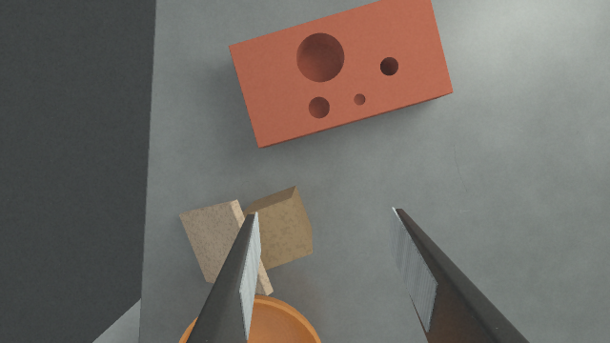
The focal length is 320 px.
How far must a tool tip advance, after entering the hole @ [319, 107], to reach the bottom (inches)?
0.5 in.
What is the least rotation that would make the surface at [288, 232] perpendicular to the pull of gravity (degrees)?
0 deg.
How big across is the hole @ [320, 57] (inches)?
1.5 in.
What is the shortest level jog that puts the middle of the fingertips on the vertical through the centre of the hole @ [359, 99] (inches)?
3.1 in.
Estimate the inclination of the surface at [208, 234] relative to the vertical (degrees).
42 deg.
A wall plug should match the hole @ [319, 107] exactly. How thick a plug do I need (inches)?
0.7 in.
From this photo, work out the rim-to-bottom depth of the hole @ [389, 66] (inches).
1.0 in.
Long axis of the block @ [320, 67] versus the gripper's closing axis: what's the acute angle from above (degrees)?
14 deg.
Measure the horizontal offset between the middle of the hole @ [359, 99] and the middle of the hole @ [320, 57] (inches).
1.8 in.
